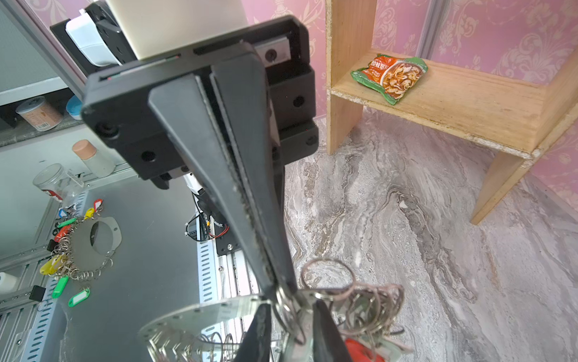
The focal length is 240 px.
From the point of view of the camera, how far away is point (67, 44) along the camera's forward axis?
0.308 m

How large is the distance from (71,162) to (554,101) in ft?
4.008

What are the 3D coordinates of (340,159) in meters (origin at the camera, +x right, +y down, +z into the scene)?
(0.152, -0.060, 0.708)

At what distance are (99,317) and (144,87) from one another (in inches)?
25.90

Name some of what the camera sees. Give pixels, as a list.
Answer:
- silver key (294, 350)
- keyring (198, 313)
- red-tagged key (364, 361)

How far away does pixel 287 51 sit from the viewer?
4.51 inches

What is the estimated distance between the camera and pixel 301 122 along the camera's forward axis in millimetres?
138

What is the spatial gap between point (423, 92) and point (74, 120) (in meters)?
0.959

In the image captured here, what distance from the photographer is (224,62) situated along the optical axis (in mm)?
90

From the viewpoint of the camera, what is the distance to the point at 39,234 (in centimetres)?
69.1

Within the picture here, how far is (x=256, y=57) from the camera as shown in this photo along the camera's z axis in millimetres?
93

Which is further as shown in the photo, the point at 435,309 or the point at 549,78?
the point at 549,78

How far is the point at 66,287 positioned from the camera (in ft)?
1.915

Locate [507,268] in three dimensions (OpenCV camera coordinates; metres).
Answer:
(0.444, 0.166, 0.483)

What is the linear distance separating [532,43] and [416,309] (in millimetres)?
616

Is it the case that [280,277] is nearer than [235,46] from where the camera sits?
Yes

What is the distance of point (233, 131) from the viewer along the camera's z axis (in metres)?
0.084

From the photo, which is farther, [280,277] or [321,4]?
[321,4]
